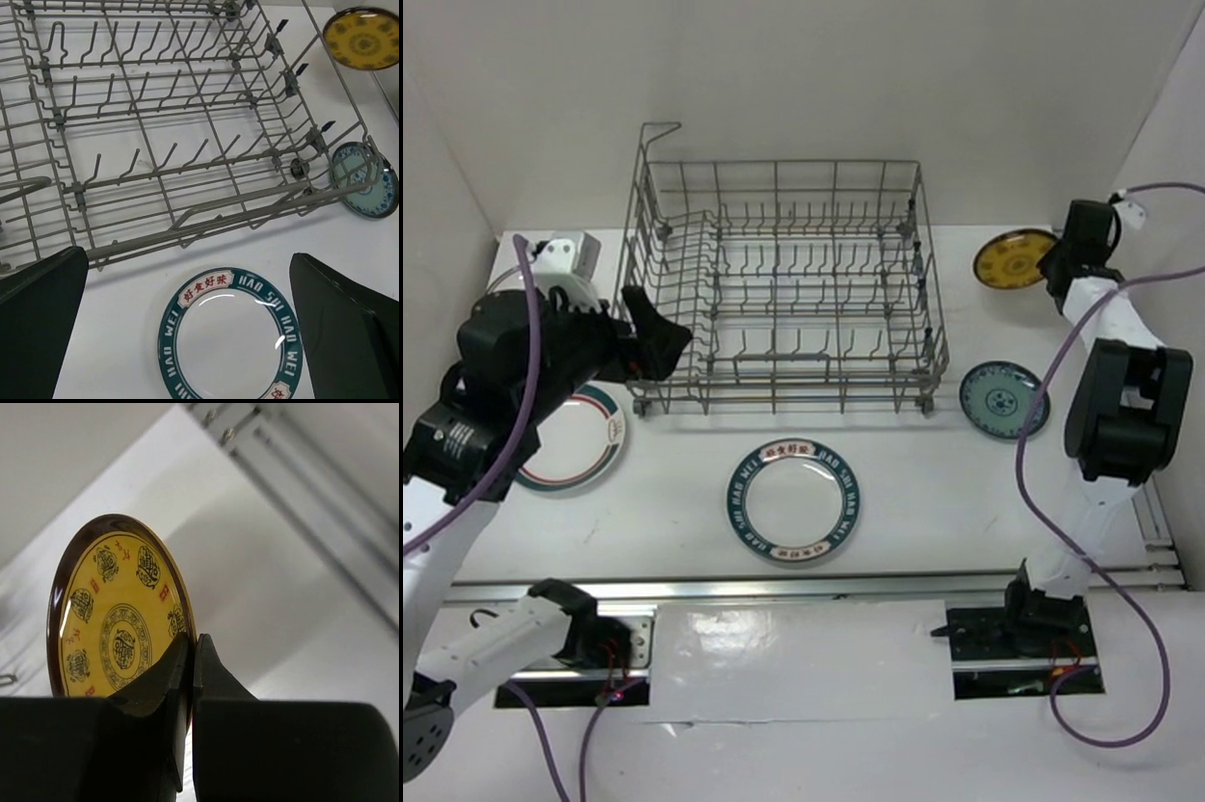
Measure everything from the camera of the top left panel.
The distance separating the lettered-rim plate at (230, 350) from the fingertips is 14.9 inches.
